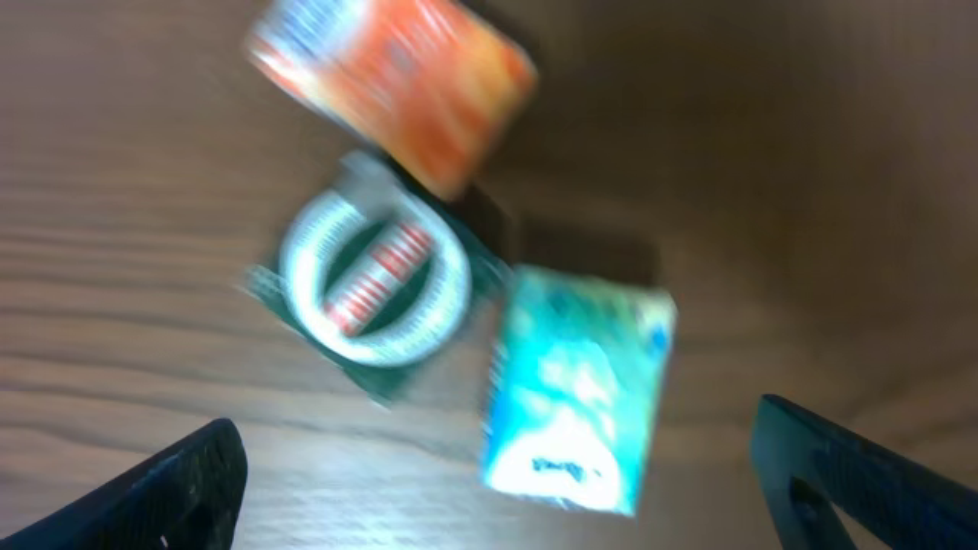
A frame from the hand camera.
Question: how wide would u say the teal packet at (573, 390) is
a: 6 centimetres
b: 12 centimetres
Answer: a

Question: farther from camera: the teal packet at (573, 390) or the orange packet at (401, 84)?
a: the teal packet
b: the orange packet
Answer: a

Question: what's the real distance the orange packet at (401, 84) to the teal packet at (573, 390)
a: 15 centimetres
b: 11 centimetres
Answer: b

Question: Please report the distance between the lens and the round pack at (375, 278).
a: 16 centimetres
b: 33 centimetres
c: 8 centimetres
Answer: a

